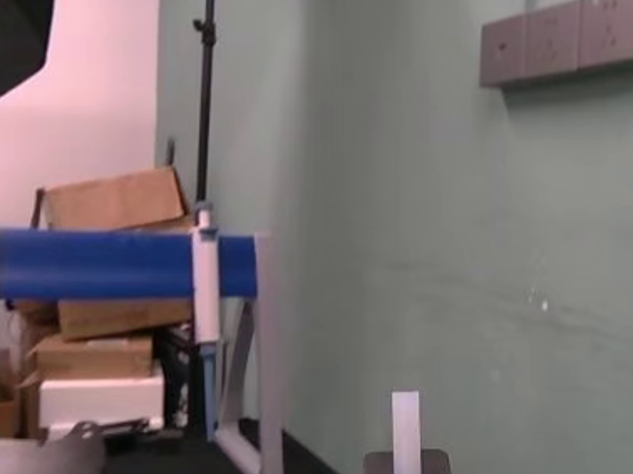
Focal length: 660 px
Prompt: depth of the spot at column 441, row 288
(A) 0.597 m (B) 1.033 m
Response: B

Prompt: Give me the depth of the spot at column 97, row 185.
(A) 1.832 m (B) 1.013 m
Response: A

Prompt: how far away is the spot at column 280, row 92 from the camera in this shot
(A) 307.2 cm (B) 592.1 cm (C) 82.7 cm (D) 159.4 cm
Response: D

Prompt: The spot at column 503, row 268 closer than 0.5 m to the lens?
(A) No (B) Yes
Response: A

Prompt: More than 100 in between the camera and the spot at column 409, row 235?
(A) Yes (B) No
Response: B

